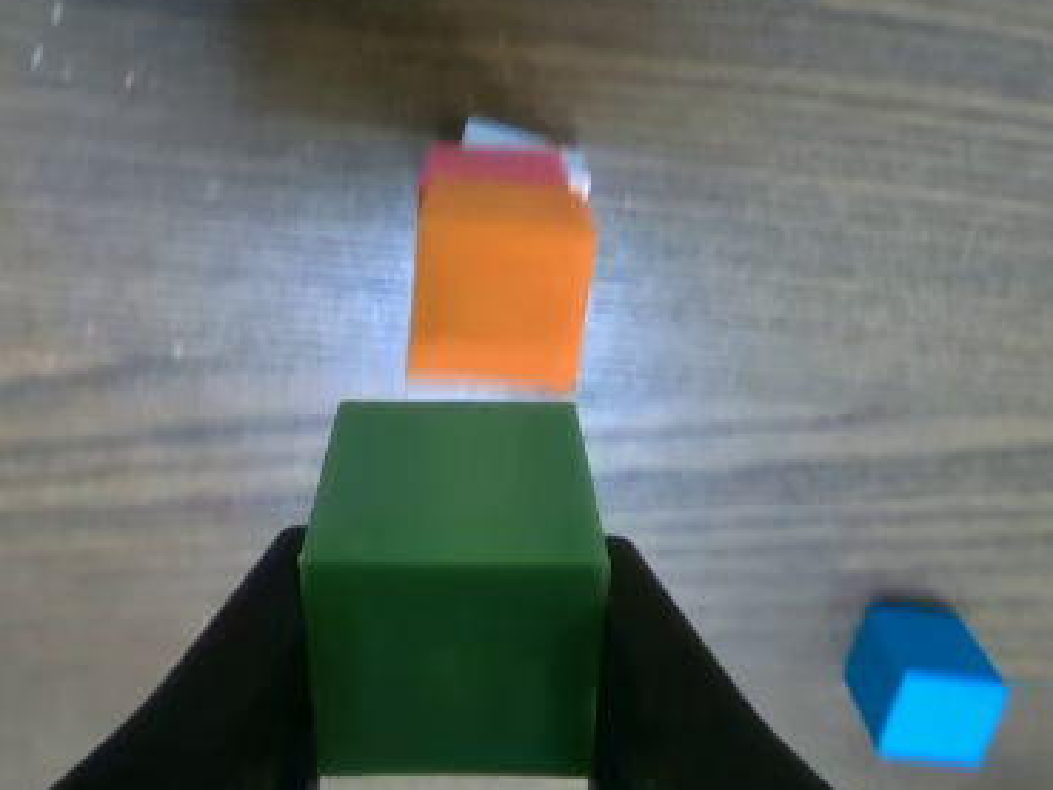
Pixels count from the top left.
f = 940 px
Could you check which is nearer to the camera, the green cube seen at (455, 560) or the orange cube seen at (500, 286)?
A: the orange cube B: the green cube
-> B
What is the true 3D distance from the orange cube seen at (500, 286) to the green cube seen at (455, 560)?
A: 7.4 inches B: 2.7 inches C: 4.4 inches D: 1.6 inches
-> B
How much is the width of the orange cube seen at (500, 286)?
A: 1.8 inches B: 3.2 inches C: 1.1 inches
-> C
